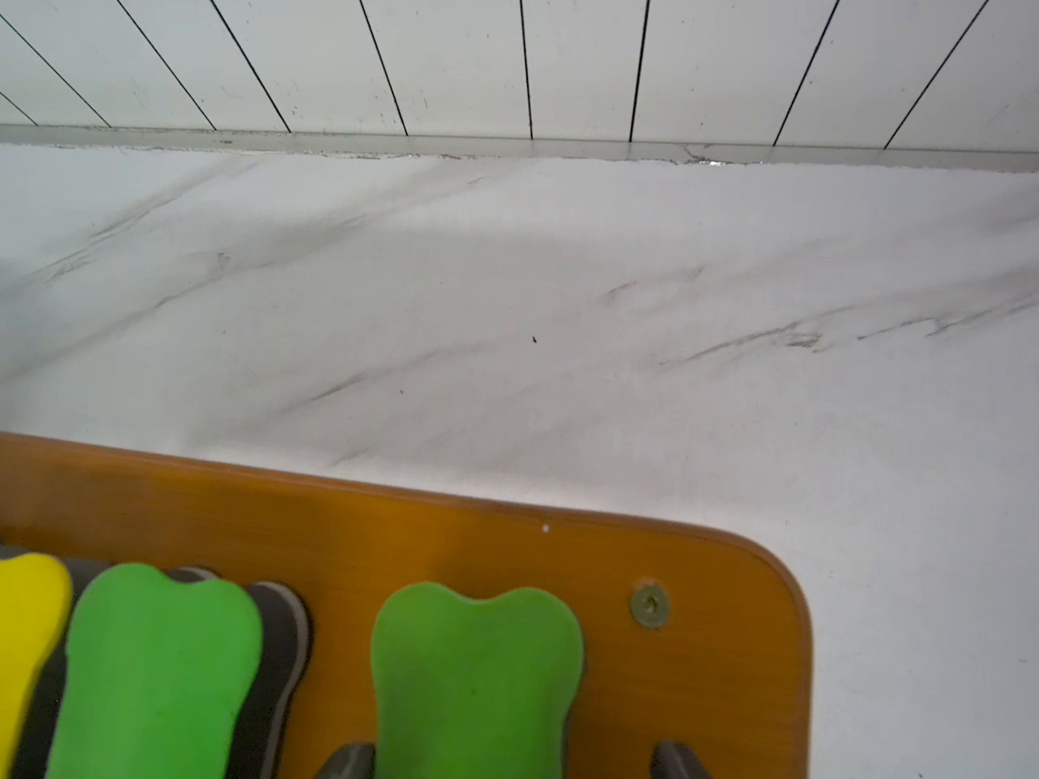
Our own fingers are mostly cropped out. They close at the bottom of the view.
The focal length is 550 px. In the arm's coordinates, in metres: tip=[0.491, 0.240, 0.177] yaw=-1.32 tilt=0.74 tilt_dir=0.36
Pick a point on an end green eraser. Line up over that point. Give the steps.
End green eraser: pixel (474, 703)
Going straight down, the gripper lands at: (516, 774)
Error right in the picture ≈ -0.006 m
Error up in the picture ≈ 0.012 m
Picture right, in the arm's axes = (cos(yaw), sin(yaw)) = (cos(-1.32), sin(-1.32)) = (0.248, -0.969)
Picture up, in the arm's axes = (-sin(yaw), cos(yaw)) = (0.969, 0.248)
Move = error right · picture right + error up · picture up = -0.006 · (0.248, -0.969) + 0.012 · (0.969, 0.248) = (0.010, 0.009) m
Goal = tip + move = (0.491, 0.240) + (0.010, 0.009) = (0.501, 0.249) m
Distance to move = √(0.010² + 0.009²) = 0.013 m
Lined up before the move (within 0.02 m)? 0.013 < 0.02, so yes
